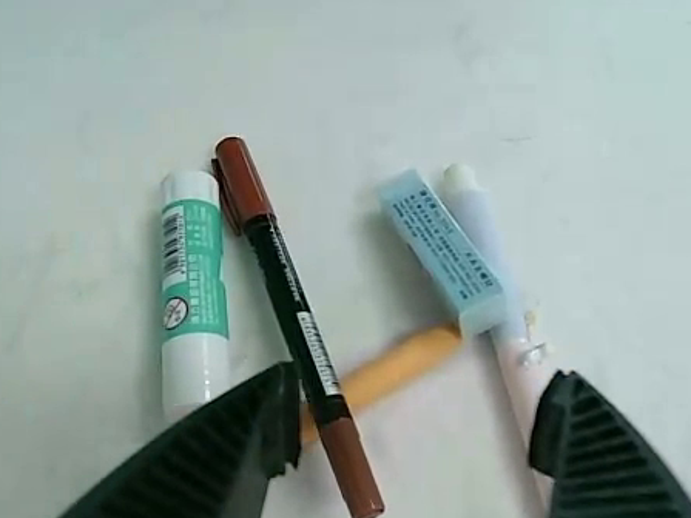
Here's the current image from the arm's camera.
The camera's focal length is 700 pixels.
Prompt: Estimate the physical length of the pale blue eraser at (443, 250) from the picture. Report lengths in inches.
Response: My estimate is 2.2 inches.

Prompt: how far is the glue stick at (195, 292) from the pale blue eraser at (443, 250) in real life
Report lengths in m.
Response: Somewhere around 0.071 metres.

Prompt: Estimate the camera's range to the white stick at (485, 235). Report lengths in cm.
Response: It's about 21.1 centimetres away.

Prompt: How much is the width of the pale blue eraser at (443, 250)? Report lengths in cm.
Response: About 1.5 centimetres across.

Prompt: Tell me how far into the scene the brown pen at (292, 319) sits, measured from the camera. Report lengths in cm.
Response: It's roughly 19.3 centimetres from the lens.

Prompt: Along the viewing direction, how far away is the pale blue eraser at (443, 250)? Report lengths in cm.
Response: About 19.9 centimetres from the camera.

